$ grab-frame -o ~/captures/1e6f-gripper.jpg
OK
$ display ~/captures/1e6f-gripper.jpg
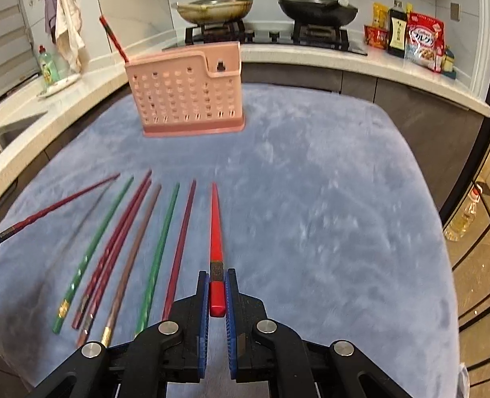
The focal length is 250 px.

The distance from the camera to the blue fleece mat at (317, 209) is 290mm.
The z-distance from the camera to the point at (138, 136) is 430mm.
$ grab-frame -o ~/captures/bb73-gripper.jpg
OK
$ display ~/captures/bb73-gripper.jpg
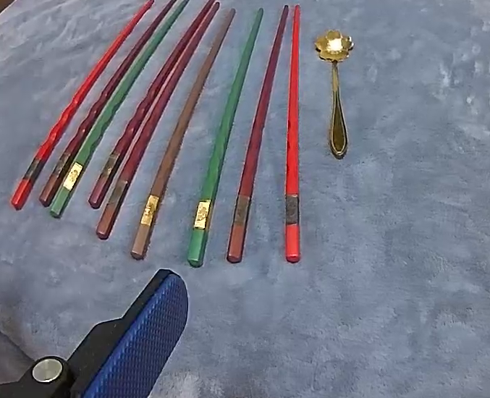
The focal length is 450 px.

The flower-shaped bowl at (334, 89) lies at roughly 309mm from the camera.
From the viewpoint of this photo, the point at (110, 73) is 354mm away.
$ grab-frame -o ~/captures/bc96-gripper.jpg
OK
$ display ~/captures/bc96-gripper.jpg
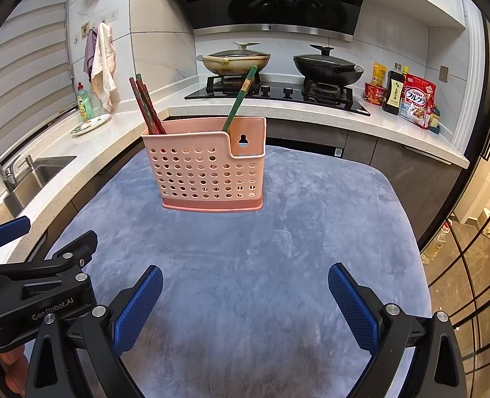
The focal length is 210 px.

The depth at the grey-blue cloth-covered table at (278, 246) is 300mm.
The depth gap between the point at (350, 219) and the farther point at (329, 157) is 170mm.
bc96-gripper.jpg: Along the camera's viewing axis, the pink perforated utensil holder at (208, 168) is 300mm out.
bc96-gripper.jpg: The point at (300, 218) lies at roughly 343mm from the camera.
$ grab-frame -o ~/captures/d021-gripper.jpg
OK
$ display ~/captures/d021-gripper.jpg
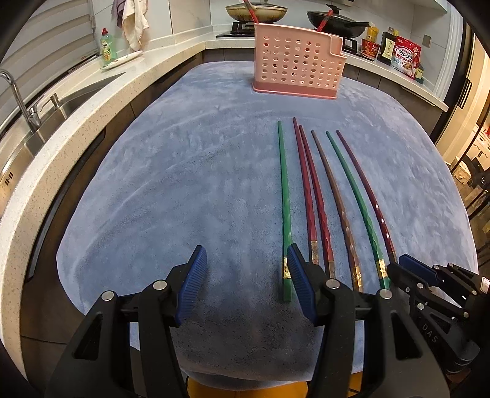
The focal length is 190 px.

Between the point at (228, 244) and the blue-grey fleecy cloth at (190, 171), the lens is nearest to the point at (228, 244).
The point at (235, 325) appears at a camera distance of 123mm.
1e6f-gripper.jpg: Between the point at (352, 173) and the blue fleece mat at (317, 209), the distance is 95mm.
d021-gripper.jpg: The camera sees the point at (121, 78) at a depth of 319mm.
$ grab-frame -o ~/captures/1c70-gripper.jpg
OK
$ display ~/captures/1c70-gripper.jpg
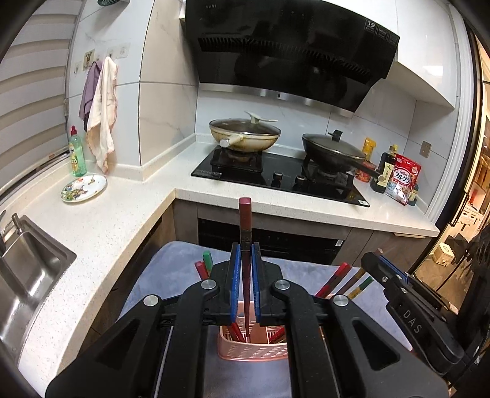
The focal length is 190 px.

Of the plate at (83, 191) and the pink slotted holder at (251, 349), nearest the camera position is the pink slotted holder.
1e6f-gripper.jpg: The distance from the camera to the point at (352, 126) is 433mm.
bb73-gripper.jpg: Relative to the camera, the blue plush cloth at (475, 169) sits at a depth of 254mm.
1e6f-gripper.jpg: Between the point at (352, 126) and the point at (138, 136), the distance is 408mm.
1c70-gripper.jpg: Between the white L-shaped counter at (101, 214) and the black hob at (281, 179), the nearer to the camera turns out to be the white L-shaped counter.
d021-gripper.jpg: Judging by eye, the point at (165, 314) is 61mm from the camera.
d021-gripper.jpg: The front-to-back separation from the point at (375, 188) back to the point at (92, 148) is 34mm.
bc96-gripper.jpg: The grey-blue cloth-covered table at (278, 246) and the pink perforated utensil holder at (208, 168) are 156mm apart.
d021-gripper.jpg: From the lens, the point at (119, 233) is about 164mm away.
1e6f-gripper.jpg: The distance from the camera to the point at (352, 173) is 335mm.
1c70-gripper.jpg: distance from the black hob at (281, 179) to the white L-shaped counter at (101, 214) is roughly 686mm
